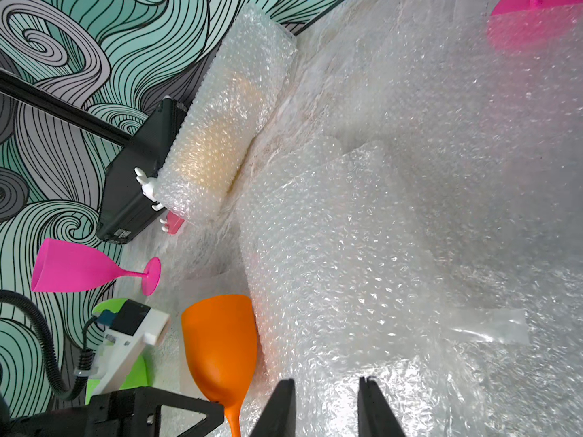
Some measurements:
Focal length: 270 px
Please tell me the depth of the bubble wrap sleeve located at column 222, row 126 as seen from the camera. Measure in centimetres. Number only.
42.4
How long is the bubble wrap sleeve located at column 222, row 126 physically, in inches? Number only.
11.9
